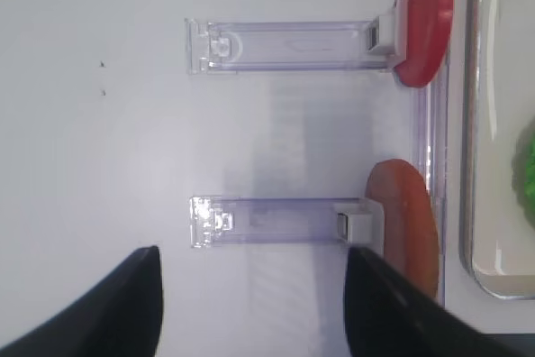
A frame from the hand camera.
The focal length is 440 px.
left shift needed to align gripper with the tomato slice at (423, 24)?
No.
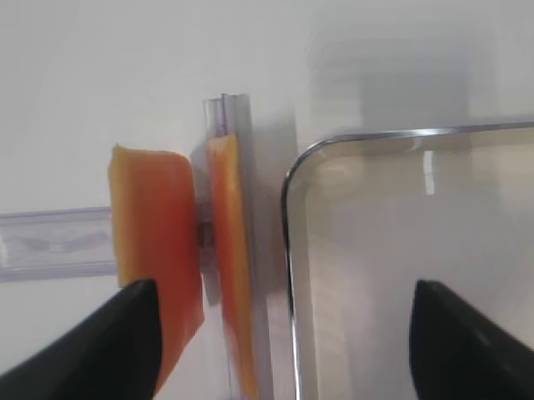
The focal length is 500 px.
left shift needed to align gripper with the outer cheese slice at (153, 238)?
Yes.
